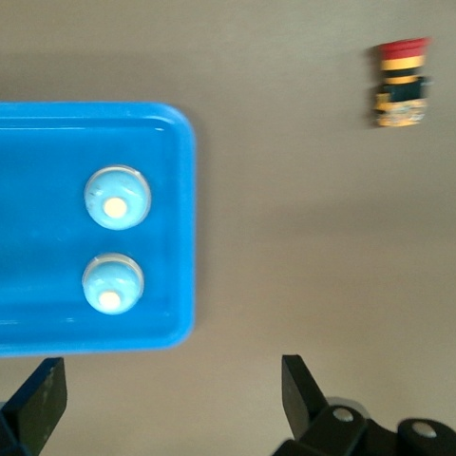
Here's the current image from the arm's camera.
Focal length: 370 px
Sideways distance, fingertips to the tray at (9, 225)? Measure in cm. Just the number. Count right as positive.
-18.4
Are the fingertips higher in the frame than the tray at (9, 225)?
no
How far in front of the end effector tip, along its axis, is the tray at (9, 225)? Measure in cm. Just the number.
22.6
